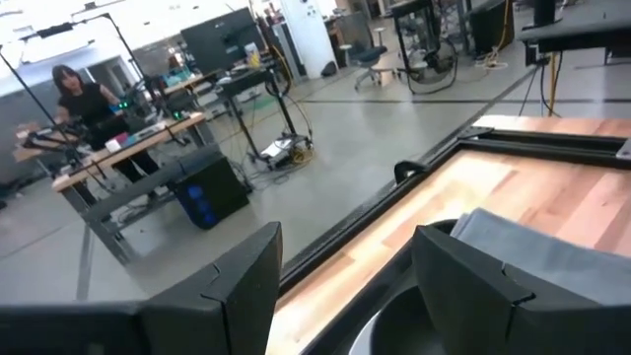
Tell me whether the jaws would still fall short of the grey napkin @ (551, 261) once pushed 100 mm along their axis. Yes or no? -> yes
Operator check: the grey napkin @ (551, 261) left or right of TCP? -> right
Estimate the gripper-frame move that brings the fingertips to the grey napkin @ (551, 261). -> right by 284 mm, down by 178 mm, forward by 245 mm
